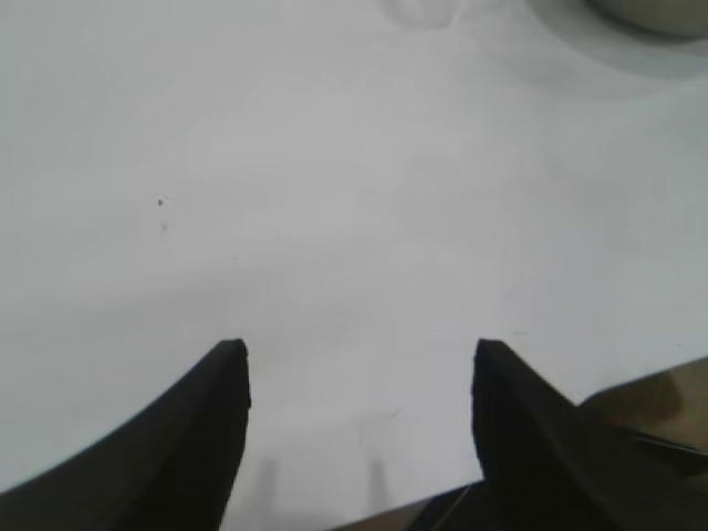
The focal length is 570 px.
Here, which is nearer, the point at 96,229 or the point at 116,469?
the point at 116,469

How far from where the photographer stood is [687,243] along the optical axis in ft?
1.195

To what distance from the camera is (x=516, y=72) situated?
42.1cm

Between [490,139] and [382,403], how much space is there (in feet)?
0.641

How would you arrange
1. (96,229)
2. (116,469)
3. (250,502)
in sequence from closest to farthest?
(116,469), (250,502), (96,229)

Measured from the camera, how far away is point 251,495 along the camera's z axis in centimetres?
31.0

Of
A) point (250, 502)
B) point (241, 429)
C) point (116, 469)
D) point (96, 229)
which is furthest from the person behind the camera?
point (96, 229)

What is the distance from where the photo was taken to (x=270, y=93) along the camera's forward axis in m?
0.419

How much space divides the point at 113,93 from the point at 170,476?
0.407 meters

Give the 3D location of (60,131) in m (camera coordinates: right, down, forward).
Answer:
(-0.214, -0.085, 0.410)

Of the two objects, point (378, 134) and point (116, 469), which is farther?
point (378, 134)

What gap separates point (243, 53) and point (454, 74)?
0.520 ft

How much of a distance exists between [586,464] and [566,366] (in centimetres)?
27.5

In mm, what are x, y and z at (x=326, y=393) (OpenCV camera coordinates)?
(-20, 83, 331)

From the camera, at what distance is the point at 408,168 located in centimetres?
39.1

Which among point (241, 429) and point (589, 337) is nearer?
point (241, 429)

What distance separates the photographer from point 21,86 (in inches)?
16.80

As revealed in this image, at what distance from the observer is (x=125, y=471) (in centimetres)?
7.3

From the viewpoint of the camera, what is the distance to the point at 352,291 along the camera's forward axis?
14.02 inches

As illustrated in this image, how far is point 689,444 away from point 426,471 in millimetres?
146

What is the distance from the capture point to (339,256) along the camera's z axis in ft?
1.200

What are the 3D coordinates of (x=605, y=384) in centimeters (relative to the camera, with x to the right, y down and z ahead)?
(14.0, 7.7, 32.9)

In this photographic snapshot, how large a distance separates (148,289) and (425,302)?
17.3 cm
